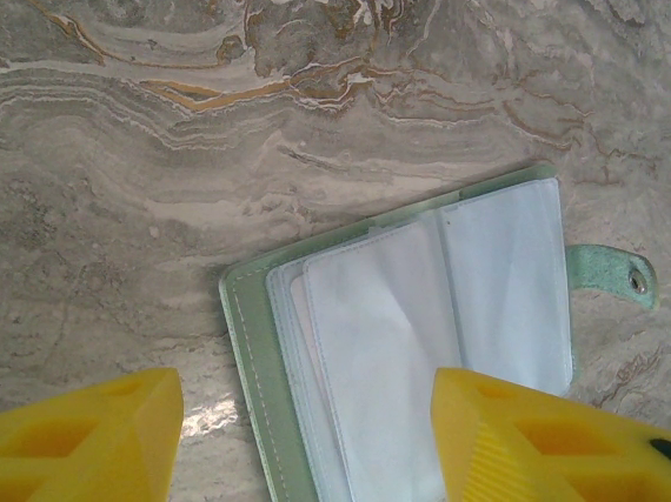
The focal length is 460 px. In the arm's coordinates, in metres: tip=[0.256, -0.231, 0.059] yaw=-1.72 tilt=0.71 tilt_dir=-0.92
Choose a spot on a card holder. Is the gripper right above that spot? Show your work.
Card holder: pixel (253, 350)
Going straight down, the gripper lands at: (223, 347)
Error right in the picture ≈ 0.008 m
Error up in the picture ≈ -0.002 m
Picture right, in the arm's axes = (cos(yaw), sin(yaw)) = (cos(-1.72), sin(-1.72)) = (-0.149, -0.989)
Picture up, in the arm's axes = (-sin(yaw), cos(yaw)) = (0.989, -0.149)
Move = error right * picture right + error up * picture up = 0.008 * (-0.149, -0.989) + (-0.002) * (0.989, -0.149) = (-0.003, -0.008) m
New position = tip + move = (0.256, -0.231) + (-0.003, -0.008) = (0.253, -0.239) m
Distance to move = sqrt((-0.003)^2 + (-0.008)^2) = 0.009 m
Lined up (within 0.02 m)? 0.009 < 0.02, so yes
